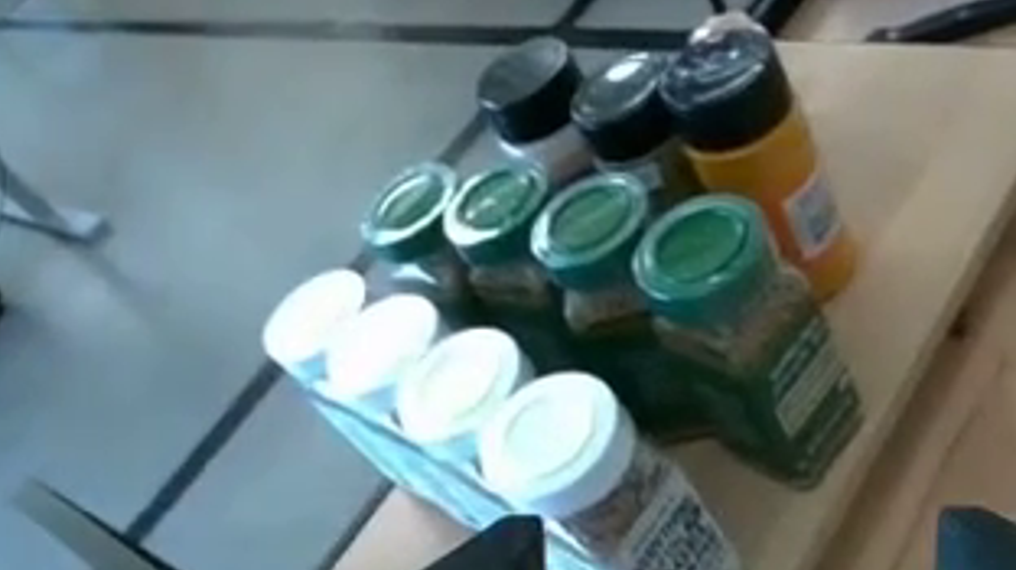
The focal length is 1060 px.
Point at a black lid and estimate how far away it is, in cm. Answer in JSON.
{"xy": [535, 76], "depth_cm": 43.3}
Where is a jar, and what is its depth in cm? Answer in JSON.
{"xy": [737, 314], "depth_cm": 32.7}
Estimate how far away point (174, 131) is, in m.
3.102
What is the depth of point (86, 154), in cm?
327.3
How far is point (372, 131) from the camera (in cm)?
259.1
